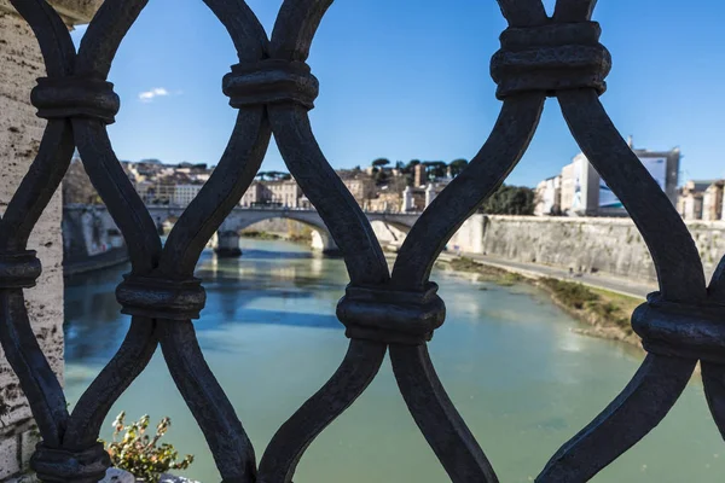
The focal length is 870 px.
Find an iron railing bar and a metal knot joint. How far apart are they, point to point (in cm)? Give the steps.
Iron railing bar: at (637, 196), depth: about 67.1 cm
Metal knot joint: at (550, 59), depth: about 67.2 cm
Gap in the image plane: about 12.5 cm
Depth gap = 67.2 - 67.1 = 0.1 cm
Distance = sqrt(gap in the image plane^2 + depth gap^2) = sqrt(12.5^2 + 0.1^2) = 12.5 cm
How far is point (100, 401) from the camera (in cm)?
68.5
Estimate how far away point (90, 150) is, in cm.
68.5
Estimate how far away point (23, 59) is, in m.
0.722
